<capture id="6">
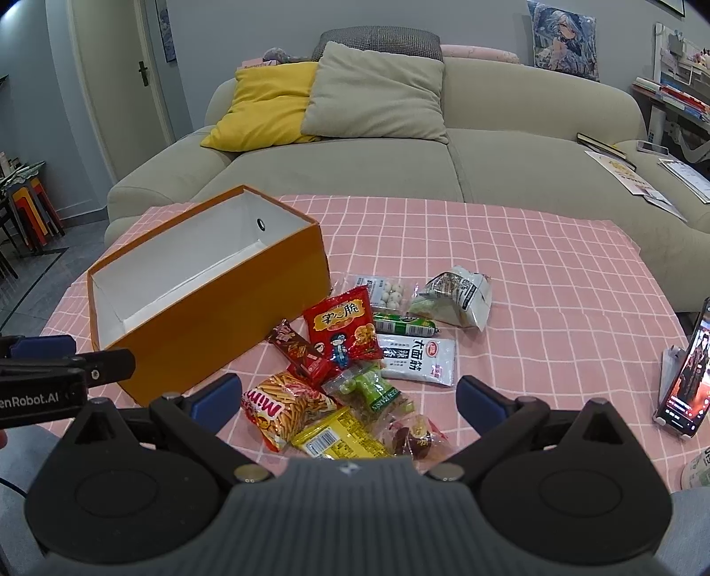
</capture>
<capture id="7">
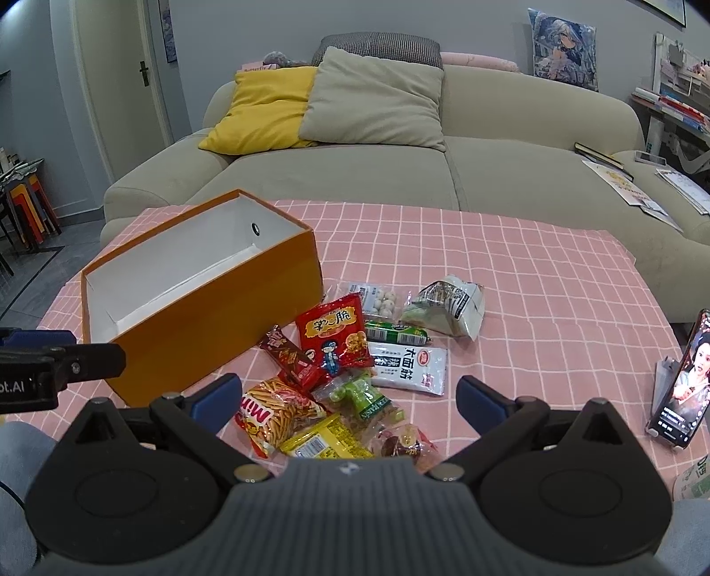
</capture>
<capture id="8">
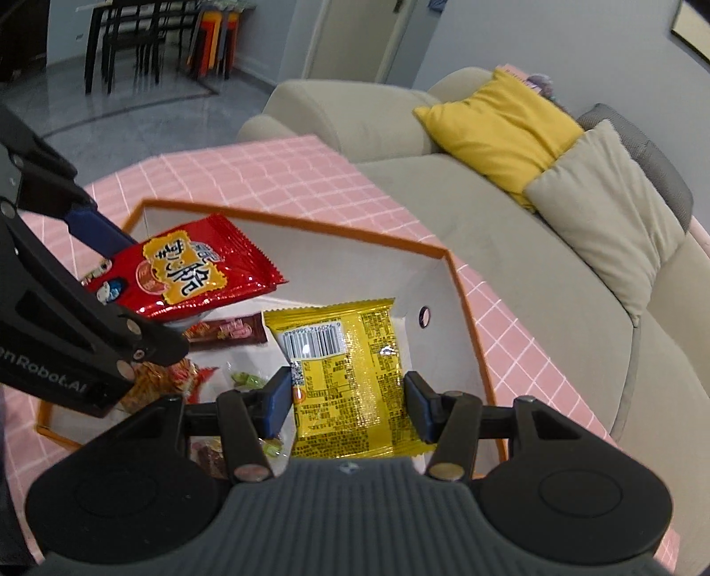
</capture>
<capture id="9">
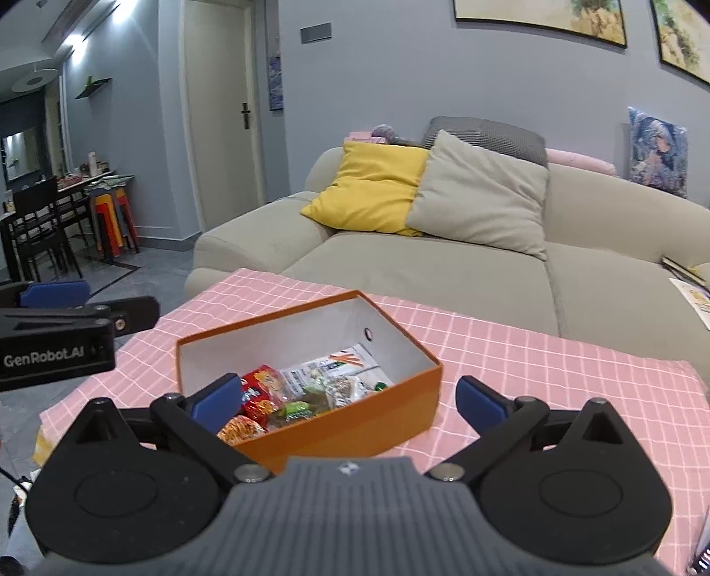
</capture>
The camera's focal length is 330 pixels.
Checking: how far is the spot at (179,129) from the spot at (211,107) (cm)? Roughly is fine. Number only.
39
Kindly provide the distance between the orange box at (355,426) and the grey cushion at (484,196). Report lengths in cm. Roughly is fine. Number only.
87
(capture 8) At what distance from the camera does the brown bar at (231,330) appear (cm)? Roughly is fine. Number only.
30
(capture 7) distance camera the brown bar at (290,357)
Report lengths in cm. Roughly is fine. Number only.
35
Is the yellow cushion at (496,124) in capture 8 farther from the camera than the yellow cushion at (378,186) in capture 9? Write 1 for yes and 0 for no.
0
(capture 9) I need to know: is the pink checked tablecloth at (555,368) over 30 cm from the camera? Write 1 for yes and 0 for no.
1
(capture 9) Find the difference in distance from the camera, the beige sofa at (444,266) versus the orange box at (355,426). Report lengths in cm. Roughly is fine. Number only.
50
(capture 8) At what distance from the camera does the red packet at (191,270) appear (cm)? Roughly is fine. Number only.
14
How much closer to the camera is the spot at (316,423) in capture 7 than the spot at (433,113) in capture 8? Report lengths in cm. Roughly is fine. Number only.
48
